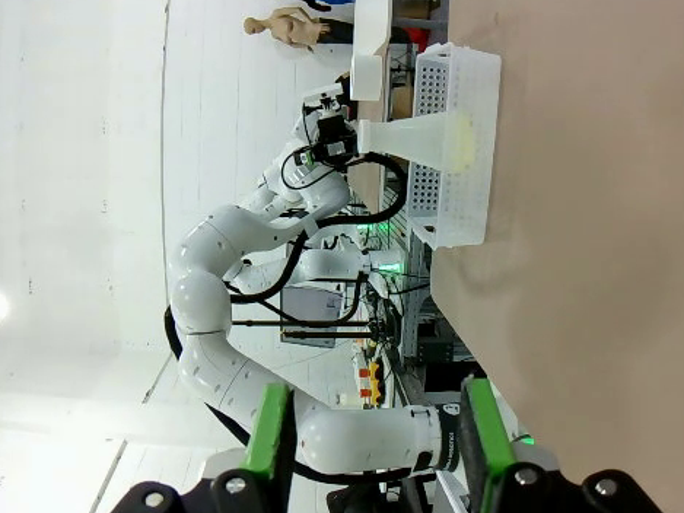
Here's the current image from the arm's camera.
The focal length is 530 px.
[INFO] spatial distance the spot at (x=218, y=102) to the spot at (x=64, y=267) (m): 1.85
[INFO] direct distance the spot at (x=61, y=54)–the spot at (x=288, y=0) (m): 1.82
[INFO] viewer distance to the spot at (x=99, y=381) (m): 3.79
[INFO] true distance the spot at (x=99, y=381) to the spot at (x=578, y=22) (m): 4.15
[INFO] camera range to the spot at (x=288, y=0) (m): 3.70
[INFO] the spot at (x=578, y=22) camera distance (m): 0.46
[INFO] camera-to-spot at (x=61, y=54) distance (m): 3.52
